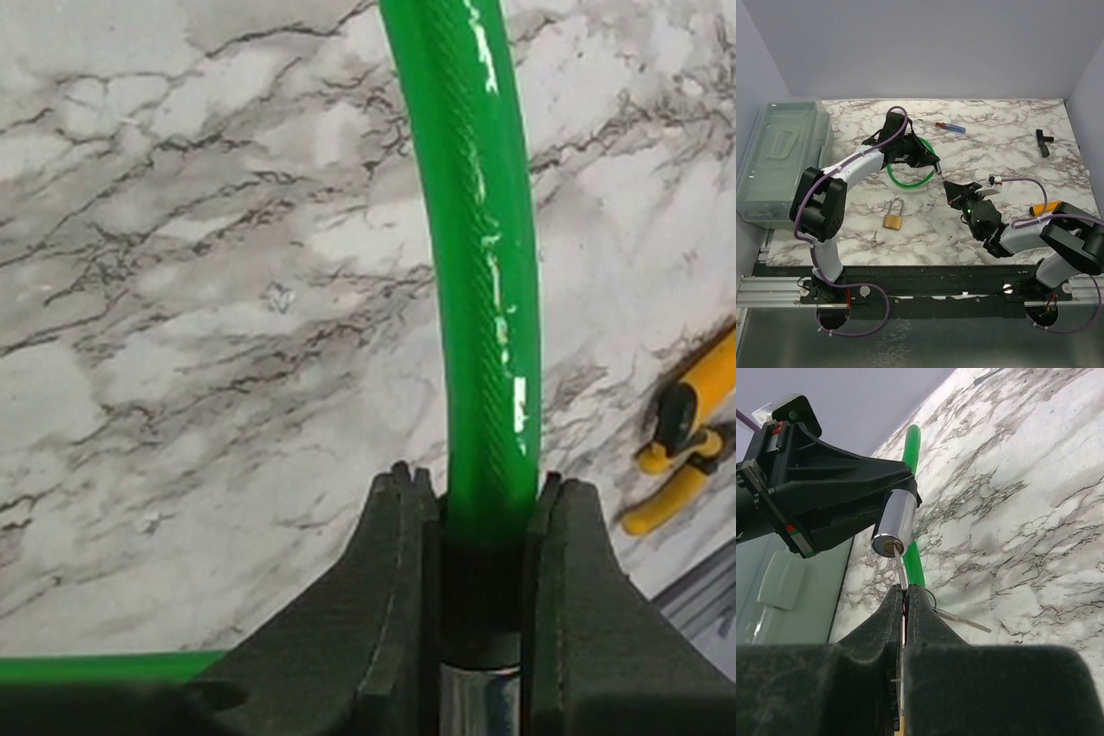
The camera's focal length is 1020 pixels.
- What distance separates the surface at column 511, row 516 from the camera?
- roughly 12.1 centimeters
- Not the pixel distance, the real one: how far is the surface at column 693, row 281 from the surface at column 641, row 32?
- roughly 15.8 centimeters
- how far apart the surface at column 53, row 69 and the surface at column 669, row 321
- roughly 33.3 centimeters
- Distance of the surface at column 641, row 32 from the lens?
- roughly 34.1 centimeters
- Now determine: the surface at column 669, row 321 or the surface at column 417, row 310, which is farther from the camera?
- the surface at column 669, row 321
